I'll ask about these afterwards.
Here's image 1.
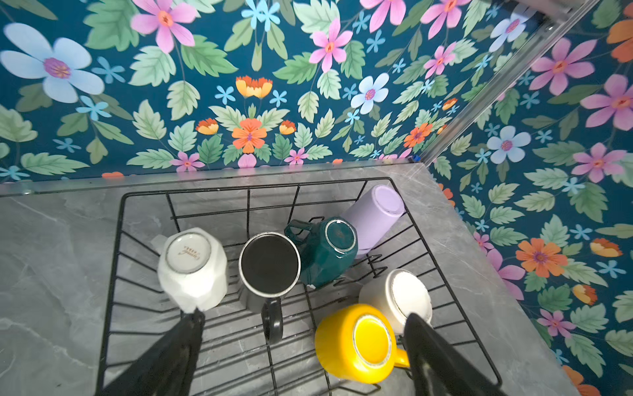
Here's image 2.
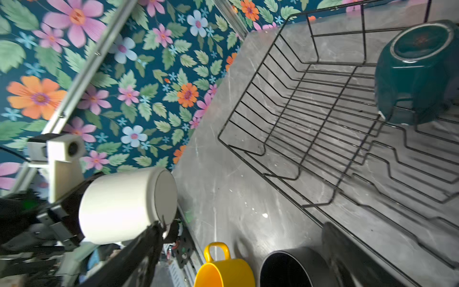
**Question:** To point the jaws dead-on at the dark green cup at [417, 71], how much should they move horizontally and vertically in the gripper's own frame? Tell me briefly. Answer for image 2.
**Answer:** Shift 19.8 cm right and 7.0 cm up.

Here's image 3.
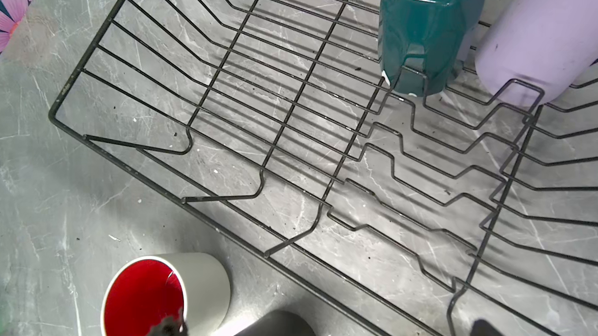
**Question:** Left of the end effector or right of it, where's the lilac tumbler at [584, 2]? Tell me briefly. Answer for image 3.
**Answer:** Right, no doubt.

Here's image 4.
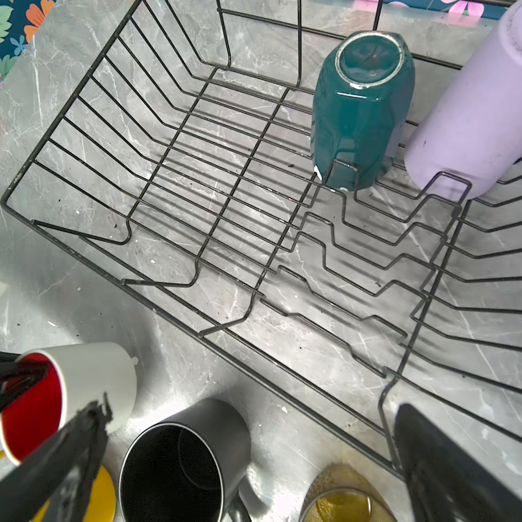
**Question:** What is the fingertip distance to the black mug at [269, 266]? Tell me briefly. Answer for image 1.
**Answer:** It measures 19.1 cm.

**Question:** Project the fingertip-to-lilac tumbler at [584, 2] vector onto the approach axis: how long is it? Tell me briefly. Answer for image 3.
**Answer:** Around 14.2 cm to go.

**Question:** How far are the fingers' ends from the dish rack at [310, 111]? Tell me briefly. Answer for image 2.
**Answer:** It's 35.8 cm.

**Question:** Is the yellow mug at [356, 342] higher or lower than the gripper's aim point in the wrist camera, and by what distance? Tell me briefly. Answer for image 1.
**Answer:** Go 16.7 cm down.

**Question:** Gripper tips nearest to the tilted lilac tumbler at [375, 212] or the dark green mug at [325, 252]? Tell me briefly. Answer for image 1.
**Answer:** The nearer one: the dark green mug.

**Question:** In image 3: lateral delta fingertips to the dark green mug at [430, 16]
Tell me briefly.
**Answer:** 7.8 cm right.

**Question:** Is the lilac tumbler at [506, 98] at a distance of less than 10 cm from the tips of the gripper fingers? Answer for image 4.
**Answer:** Nope

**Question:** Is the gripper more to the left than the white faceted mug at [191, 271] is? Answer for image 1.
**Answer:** Nope

